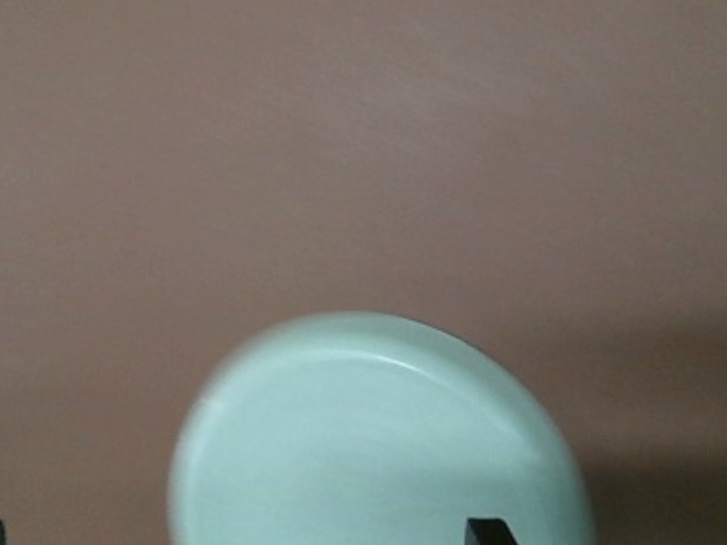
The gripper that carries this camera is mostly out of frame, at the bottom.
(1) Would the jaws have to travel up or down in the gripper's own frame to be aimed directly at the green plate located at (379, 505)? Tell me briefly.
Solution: You'd move down.
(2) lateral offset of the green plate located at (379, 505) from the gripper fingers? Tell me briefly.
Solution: 1.9 in to the right, approximately.
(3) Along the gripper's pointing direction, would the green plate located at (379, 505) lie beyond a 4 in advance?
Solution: yep
